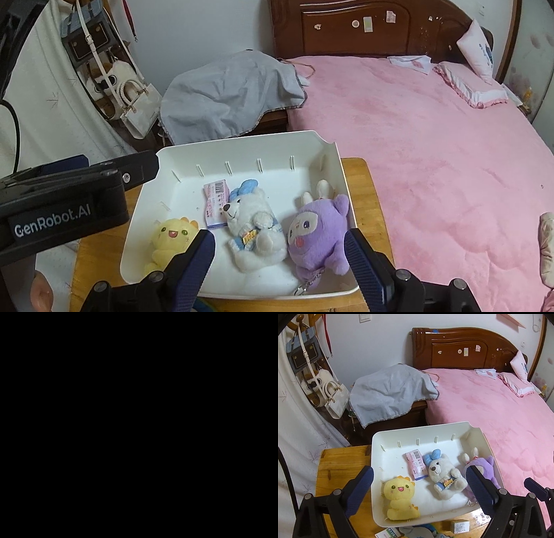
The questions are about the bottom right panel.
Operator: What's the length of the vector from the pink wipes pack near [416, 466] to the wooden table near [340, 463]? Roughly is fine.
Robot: About 0.27 m.
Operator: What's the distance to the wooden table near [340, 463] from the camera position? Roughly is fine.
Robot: About 0.34 m.
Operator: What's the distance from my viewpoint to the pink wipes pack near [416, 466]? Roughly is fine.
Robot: About 0.32 m.
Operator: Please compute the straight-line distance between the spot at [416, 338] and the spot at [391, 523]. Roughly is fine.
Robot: About 1.04 m.
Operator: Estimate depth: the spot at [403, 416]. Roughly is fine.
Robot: About 0.83 m.
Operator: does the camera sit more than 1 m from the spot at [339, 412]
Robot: No.
